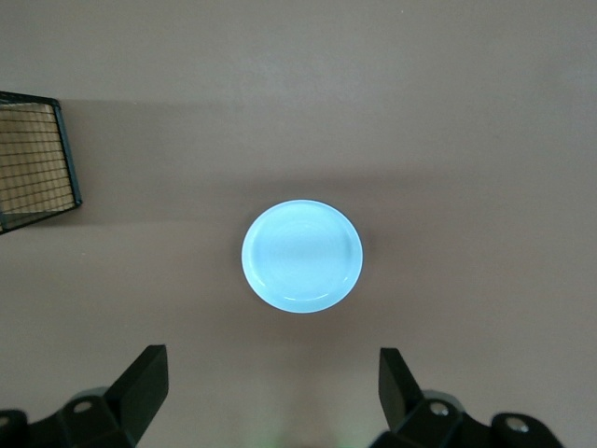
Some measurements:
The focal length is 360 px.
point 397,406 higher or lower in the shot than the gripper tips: Lower.
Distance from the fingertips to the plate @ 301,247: 40.1 cm.
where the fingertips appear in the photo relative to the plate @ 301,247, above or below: Below.
